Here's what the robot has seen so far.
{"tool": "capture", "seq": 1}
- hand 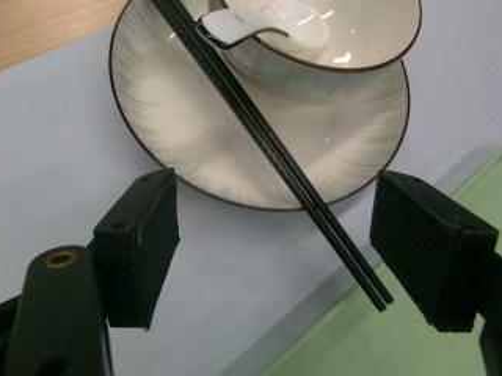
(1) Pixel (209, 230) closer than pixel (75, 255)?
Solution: no
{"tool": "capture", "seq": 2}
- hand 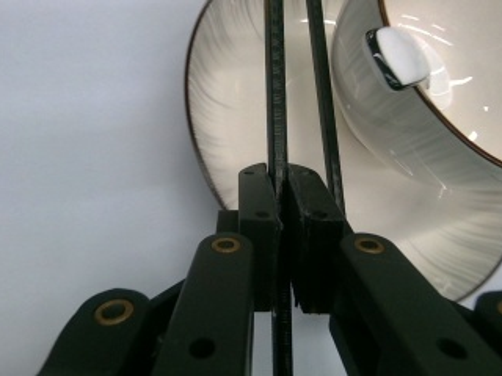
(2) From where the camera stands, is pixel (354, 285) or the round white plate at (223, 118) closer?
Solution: pixel (354, 285)
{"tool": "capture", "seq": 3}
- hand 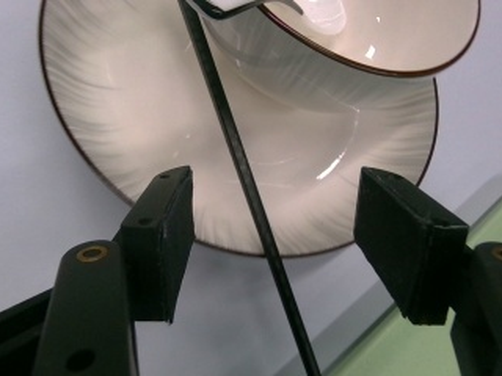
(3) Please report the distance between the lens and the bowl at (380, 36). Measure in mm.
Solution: 163 mm
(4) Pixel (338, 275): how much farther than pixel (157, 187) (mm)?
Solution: 81 mm
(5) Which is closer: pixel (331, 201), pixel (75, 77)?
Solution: pixel (75, 77)
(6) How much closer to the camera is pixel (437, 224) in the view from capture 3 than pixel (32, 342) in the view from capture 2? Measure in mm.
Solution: 50 mm
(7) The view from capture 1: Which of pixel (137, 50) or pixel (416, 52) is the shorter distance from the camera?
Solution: pixel (137, 50)
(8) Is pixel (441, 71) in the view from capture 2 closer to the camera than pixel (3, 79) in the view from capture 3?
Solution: no
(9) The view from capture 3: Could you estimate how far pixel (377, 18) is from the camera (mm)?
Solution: 166 mm
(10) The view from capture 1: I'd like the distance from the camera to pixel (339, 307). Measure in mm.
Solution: 186 mm
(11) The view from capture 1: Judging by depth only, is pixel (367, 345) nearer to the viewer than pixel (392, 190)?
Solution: no
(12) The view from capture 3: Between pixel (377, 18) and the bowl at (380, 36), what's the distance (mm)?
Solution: 11 mm
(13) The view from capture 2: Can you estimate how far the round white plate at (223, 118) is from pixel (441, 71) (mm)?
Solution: 121 mm
